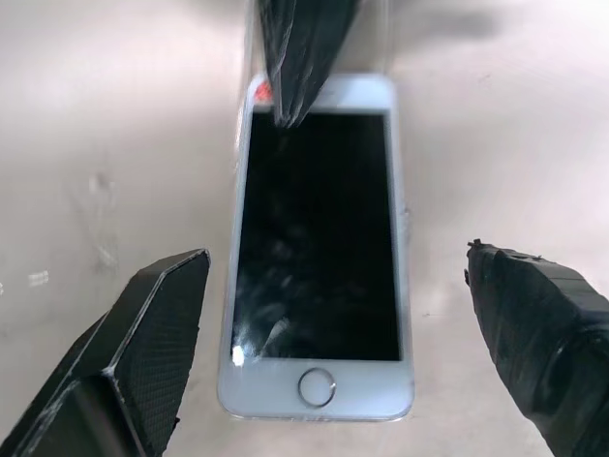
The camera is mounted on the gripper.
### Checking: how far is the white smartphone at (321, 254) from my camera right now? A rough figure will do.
About 11 centimeters.

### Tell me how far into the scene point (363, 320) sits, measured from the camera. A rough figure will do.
About 11 centimeters.

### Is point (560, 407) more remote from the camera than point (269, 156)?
No.

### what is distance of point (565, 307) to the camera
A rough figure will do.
About 7 centimeters.

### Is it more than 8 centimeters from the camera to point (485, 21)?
Yes.

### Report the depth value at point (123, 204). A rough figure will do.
About 13 centimeters.

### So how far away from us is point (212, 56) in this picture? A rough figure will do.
About 14 centimeters.

